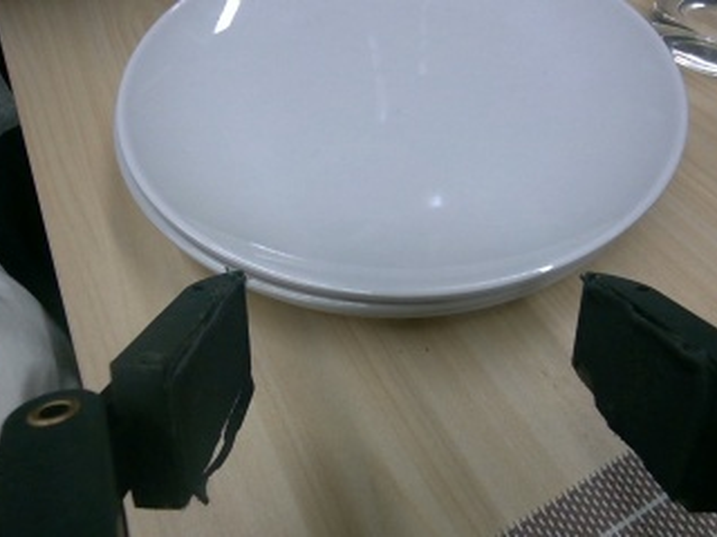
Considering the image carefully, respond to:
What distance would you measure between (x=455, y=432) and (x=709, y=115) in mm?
177

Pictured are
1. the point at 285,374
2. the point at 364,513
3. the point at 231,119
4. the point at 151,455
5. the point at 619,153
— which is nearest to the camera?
the point at 151,455

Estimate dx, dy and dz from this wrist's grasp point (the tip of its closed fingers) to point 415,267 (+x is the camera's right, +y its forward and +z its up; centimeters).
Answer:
(0.7, 4.1, 0.9)

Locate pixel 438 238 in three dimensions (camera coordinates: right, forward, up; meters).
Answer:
(0.027, 0.166, 0.010)

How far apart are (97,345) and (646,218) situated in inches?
7.58

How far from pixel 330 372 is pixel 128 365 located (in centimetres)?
8.6

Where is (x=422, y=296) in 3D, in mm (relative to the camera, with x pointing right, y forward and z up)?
(17, 127, -7)

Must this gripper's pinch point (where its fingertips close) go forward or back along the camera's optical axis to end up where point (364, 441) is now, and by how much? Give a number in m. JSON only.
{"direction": "forward", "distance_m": 0.023}

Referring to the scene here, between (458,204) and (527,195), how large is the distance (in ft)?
0.083

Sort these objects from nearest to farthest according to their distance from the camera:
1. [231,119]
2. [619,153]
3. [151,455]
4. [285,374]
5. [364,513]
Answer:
1. [151,455]
2. [364,513]
3. [285,374]
4. [619,153]
5. [231,119]

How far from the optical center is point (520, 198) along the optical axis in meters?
0.173

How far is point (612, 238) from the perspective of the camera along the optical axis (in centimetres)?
14.2

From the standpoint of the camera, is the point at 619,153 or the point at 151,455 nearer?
the point at 151,455

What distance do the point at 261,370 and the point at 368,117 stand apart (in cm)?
11.2

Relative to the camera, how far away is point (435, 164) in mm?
186

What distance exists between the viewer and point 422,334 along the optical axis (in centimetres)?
15.1

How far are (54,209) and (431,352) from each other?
0.493ft

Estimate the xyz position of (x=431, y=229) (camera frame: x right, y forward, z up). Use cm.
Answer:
(2.5, 16.8, 1.4)

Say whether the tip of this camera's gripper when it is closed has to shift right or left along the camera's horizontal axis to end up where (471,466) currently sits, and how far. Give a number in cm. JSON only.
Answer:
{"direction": "right", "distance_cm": 1.9}

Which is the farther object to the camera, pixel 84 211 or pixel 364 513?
pixel 84 211

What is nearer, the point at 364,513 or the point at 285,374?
the point at 364,513

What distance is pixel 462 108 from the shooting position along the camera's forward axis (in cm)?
20.0

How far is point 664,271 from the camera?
0.527 ft

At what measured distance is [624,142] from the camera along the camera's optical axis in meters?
0.172

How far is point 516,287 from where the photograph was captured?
134 millimetres

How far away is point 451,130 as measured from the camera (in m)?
0.195

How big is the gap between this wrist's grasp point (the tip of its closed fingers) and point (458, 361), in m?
0.044
